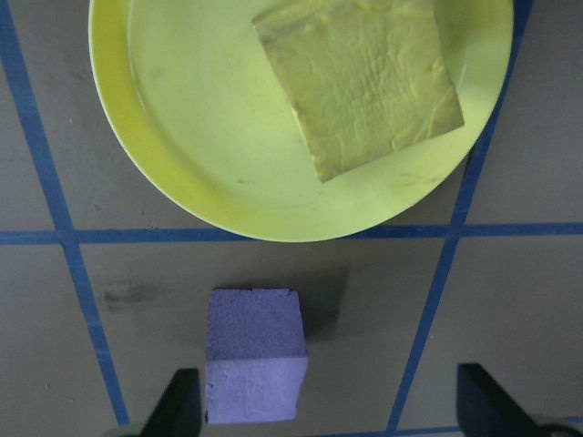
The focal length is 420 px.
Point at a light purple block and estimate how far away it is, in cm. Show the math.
Pixel: (256, 341)
Opposite edges: (206, 356), (307, 356)
Size in pixels = 307 - 206 = 101 px
Physical size ~ 5.7 cm
Distance = focal length * physical size / size in pixels = 420 * 5.7 / 101 = 23.7 cm
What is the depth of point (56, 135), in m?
0.213
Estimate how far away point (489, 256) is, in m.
0.286
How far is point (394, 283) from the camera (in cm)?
29.3
